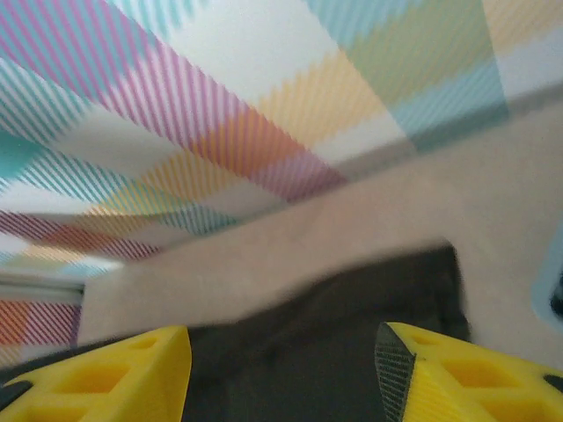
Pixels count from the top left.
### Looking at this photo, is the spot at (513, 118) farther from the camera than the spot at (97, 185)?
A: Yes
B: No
B

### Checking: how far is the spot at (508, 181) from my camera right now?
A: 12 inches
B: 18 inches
A

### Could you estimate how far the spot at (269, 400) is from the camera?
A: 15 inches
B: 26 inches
A

